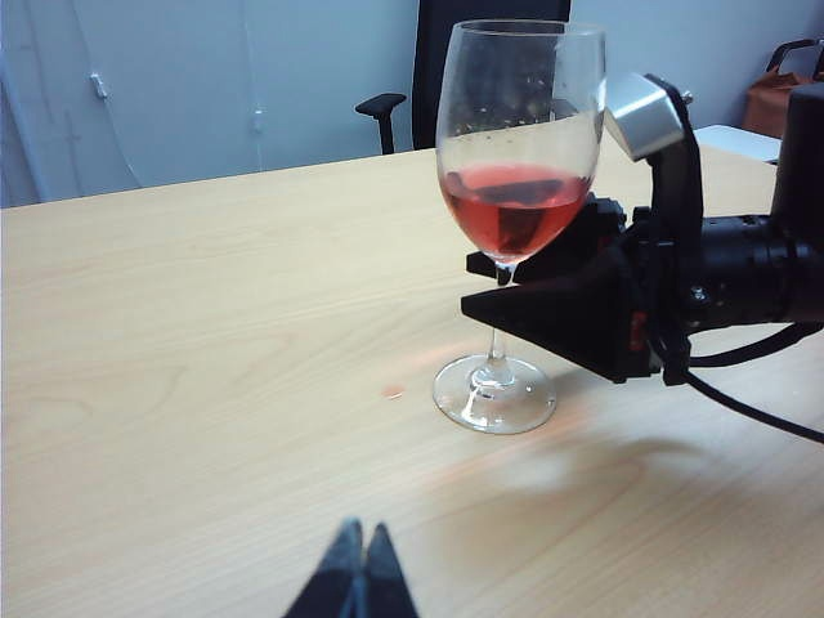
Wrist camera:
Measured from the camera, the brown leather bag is 261.2 cm away.
